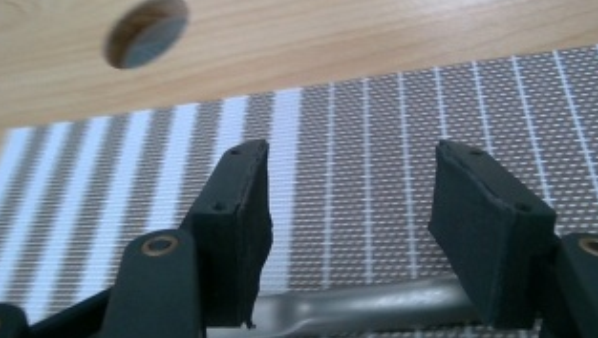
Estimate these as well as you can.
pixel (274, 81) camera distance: 0.168 m.
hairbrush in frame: No.
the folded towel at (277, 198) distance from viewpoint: Can't see any folded towel.
